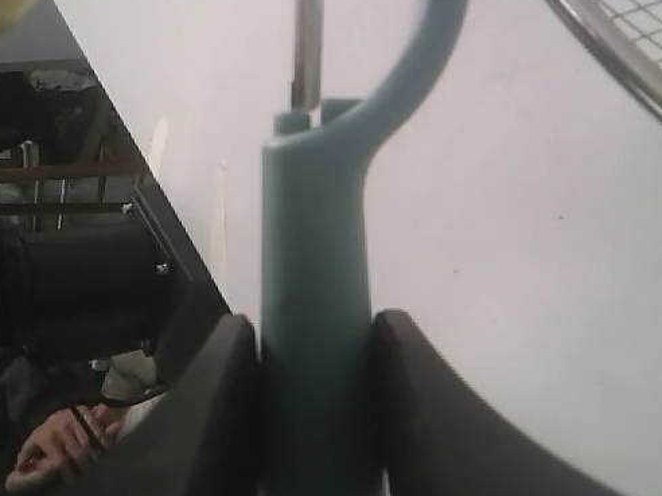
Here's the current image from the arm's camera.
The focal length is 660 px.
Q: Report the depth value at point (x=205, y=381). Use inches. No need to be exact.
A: about 4 in
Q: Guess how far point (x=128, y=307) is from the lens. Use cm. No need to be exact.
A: about 46 cm
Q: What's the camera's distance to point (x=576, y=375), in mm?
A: about 221 mm
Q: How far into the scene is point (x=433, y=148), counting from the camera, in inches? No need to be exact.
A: about 10 in
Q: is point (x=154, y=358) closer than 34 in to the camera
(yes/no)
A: yes
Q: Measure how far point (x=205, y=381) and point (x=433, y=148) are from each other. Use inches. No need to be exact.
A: about 7 in
